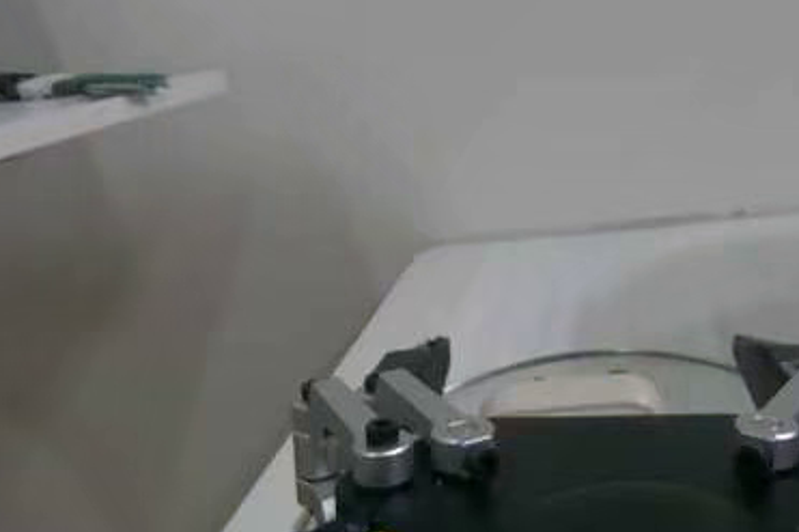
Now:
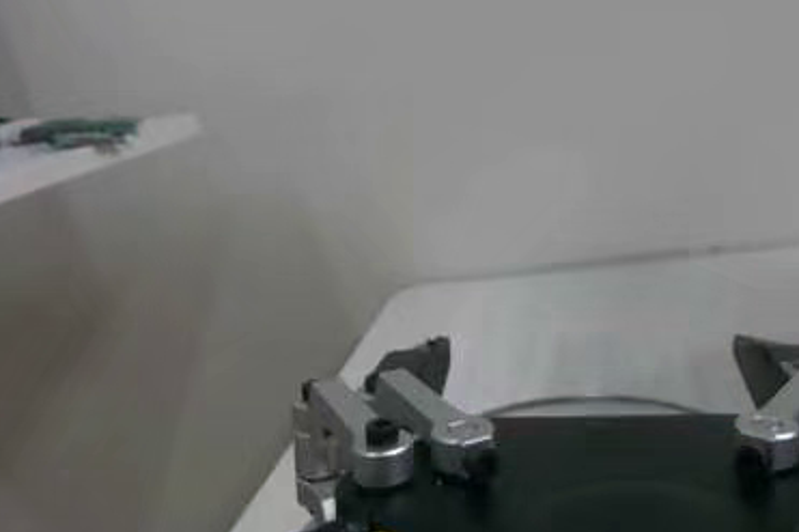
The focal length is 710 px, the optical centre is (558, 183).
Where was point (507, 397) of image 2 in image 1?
[530, 353]
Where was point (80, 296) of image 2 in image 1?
[108, 254]
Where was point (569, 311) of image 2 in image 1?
[592, 272]
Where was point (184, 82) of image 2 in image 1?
[209, 42]
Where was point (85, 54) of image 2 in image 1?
[112, 14]
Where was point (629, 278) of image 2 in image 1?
[652, 242]
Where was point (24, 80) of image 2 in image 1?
[54, 43]
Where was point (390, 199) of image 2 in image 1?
[414, 161]
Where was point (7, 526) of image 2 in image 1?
[40, 478]
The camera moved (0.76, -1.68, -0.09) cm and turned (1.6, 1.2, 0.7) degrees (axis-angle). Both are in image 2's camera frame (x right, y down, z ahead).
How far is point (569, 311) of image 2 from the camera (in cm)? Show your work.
In image 1: (592, 272)
Lens distortion: small
Corrected for the turn = (592, 272) rotated by (-1.6, -1.2, -0.7) degrees = (578, 292)
Disparity in y = 292 − 311 = -19 px
Pixels from centre = 292 − 183 = 109 px
Depth = (focal length × move down − pixels from centre × move ahead) / disparity = (710 × (-1.68) − 109 × (-0.09)) / (-19) = (-1192.8 − (-9.81)) / (-19) = -1182.99 / (-19) = 62.3 cm
